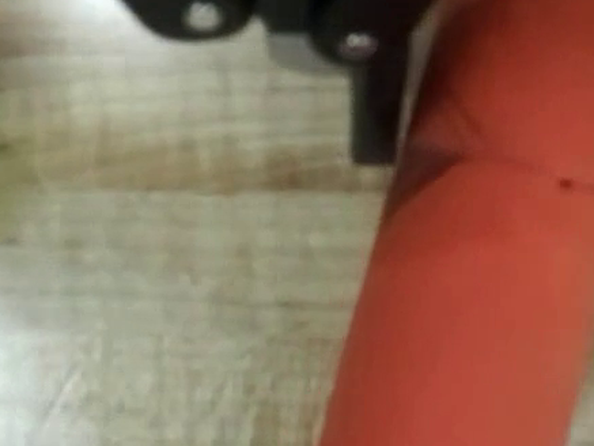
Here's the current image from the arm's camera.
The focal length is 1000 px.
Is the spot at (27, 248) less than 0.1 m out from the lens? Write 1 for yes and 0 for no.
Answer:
0
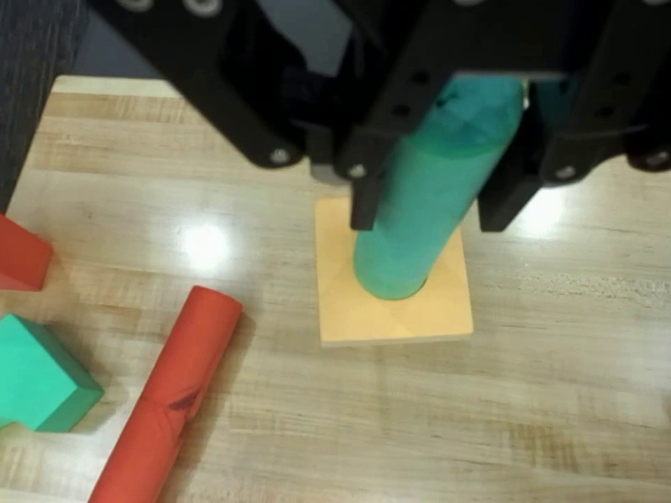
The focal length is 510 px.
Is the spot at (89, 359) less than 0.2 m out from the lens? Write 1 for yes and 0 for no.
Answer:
0
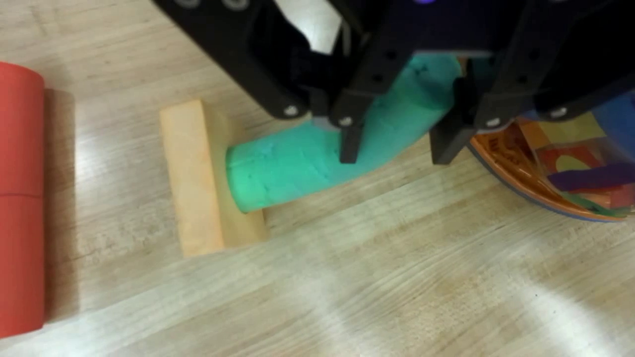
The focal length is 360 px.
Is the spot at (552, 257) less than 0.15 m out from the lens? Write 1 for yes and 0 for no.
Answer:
0
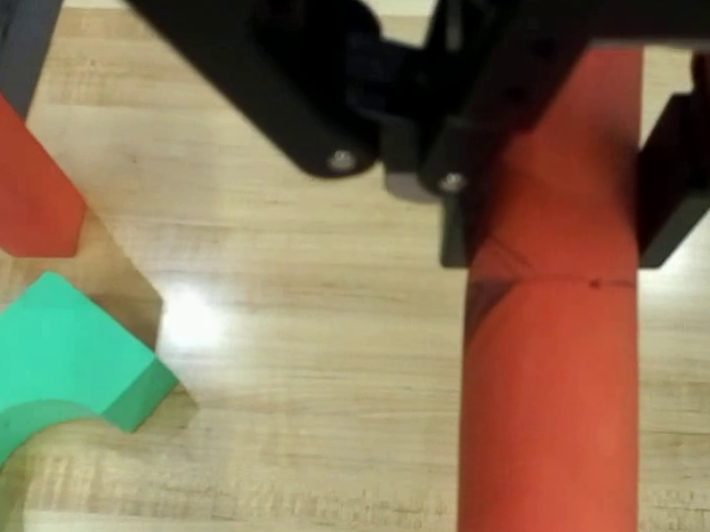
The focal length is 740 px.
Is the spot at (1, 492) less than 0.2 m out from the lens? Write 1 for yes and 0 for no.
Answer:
0
